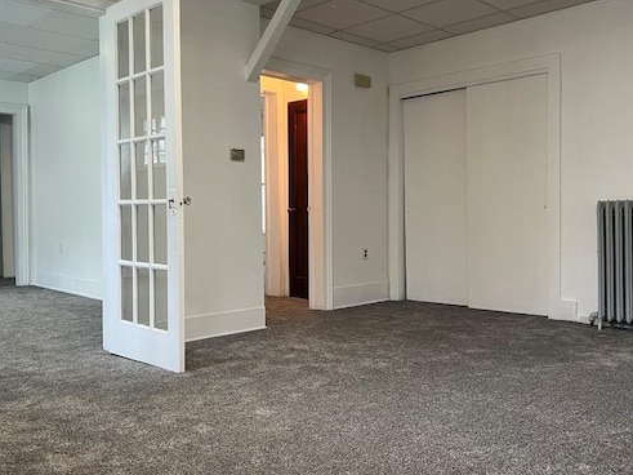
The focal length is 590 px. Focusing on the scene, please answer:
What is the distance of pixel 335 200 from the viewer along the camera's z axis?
5.44m

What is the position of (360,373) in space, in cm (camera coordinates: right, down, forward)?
(23, 72, 317)

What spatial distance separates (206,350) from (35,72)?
4.61 m

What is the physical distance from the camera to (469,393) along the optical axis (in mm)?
2829

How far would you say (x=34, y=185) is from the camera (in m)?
7.12

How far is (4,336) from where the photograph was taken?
4181 millimetres

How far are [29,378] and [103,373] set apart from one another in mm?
371

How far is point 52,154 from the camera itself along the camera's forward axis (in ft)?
22.3

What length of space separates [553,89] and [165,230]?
10.9ft

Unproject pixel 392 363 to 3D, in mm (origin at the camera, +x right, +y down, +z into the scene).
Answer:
(430, 711, 3390)

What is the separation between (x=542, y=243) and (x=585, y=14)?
1.83 metres

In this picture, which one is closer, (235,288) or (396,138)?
(235,288)

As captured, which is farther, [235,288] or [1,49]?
[1,49]

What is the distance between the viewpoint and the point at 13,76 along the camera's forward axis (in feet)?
22.3

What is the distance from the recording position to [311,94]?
5.37m

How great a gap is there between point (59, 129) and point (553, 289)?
5.44 m

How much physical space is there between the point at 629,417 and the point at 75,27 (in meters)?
4.87

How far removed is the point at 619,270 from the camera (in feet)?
14.1

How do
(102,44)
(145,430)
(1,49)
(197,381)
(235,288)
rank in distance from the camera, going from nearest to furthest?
(145,430) → (197,381) → (102,44) → (235,288) → (1,49)

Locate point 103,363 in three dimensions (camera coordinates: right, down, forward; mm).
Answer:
(-1221, 720, 3404)

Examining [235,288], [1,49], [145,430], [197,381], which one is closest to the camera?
[145,430]

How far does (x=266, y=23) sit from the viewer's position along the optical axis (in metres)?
4.71
